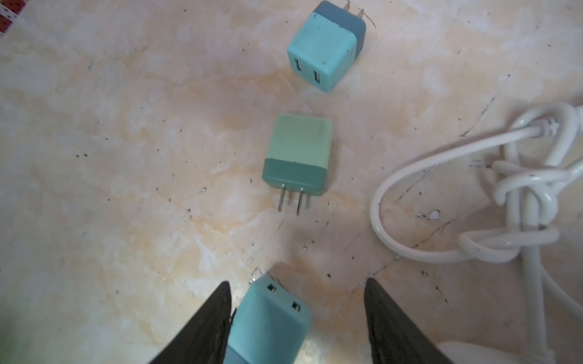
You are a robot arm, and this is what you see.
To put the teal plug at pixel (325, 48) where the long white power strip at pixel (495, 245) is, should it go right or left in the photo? right
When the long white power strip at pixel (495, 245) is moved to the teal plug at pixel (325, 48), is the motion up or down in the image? up
